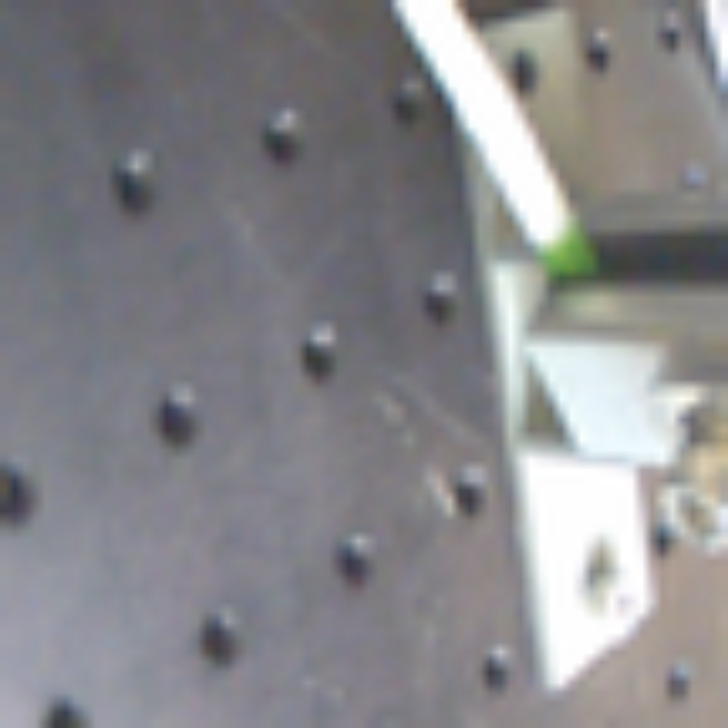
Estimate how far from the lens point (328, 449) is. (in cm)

About 15.9 centimeters.

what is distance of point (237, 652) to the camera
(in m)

About 0.150 meters.

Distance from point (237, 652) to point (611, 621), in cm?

About 7.8 centimeters.

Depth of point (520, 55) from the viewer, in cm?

About 18.2 centimeters.

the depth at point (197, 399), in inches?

About 5.8 inches.

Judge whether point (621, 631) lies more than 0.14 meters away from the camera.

Yes.

